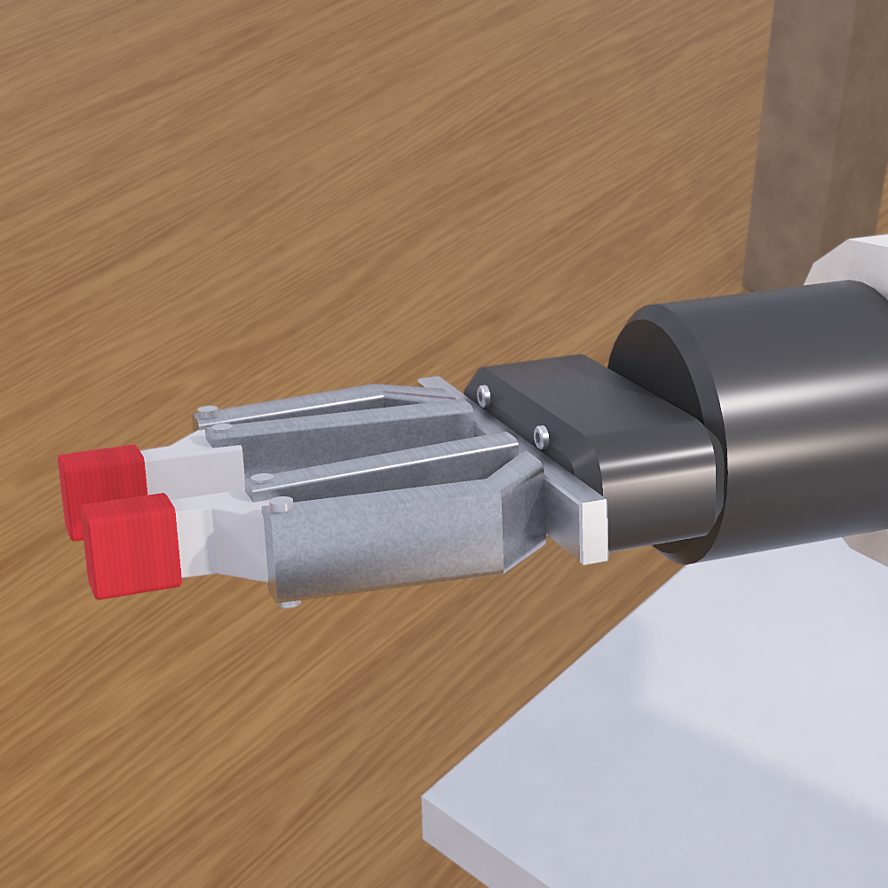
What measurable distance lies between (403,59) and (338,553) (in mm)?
2264

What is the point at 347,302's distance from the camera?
80.00 inches

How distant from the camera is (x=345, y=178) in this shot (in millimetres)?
2251

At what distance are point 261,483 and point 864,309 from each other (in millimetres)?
140

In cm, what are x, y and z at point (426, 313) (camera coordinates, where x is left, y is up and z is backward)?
(2.0, 15.2, -201.1)

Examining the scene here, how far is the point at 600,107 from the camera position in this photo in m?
2.390

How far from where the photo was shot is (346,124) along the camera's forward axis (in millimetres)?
2363

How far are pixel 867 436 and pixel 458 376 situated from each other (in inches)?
61.08

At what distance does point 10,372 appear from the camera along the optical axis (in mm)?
1934

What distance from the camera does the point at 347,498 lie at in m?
0.327

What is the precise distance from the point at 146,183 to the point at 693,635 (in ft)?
5.451

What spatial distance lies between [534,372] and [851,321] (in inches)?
2.79

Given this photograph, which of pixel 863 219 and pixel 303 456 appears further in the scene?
pixel 863 219

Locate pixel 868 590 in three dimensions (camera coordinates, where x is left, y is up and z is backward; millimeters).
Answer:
(-181, -63, -737)

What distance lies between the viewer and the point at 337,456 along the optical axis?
37.5 cm

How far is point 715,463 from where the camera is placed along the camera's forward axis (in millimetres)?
348

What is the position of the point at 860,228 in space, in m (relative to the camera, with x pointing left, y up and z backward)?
(-0.480, 0.248, -1.991)

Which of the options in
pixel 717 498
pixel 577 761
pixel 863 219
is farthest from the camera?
pixel 863 219

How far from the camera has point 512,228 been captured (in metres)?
2.152

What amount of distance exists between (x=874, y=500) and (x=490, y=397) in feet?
0.286

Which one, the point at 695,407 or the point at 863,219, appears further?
the point at 863,219

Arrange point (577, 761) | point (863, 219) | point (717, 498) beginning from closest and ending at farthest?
point (717, 498)
point (577, 761)
point (863, 219)

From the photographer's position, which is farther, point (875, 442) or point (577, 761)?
point (577, 761)
